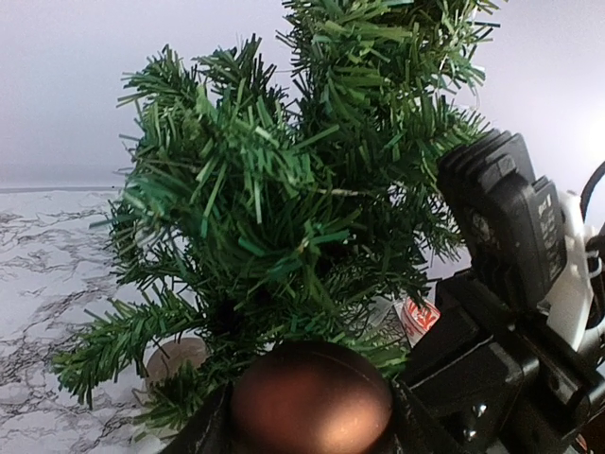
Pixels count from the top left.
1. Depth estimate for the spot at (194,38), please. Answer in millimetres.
461 millimetres.
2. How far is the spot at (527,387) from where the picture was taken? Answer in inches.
4 inches.
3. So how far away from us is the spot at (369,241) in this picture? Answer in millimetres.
155 millimetres.
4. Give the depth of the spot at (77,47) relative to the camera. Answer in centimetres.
33 centimetres.
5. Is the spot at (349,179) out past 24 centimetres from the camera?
No.
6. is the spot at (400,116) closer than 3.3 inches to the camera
No.
